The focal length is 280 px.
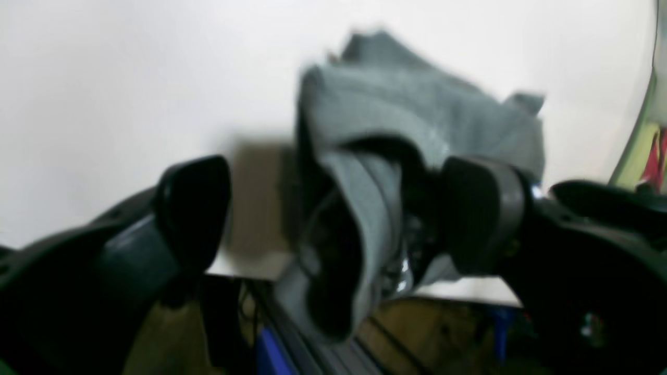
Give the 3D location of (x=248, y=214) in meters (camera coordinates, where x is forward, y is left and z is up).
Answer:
(0.155, 0.049, -0.013)

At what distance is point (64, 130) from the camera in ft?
0.344

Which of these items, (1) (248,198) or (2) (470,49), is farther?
(2) (470,49)

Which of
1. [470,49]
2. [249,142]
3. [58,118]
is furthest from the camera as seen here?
[470,49]

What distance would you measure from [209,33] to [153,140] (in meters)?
0.052

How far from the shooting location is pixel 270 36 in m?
0.134

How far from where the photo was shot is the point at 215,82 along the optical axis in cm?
12.8

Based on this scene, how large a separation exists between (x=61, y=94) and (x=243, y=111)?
6.6 centimetres

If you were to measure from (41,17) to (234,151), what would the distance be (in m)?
0.079

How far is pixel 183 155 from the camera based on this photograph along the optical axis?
12.9 centimetres

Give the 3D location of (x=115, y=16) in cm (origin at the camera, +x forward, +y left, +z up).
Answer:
(10.3, 8.3, 6.5)

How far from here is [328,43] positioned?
15.0 cm

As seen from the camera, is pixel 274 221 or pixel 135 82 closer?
pixel 135 82

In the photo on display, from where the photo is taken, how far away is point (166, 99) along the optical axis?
119mm

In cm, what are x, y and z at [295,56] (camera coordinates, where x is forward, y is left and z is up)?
(14.3, 2.2, 6.8)

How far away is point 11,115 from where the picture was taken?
9.6cm

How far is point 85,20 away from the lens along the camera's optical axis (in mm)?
100

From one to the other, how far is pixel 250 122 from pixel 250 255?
7.5 cm

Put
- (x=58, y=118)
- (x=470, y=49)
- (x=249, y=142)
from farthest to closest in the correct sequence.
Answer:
(x=470, y=49) → (x=249, y=142) → (x=58, y=118)

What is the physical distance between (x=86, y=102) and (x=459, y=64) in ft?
0.723

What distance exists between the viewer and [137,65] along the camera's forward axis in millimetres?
111
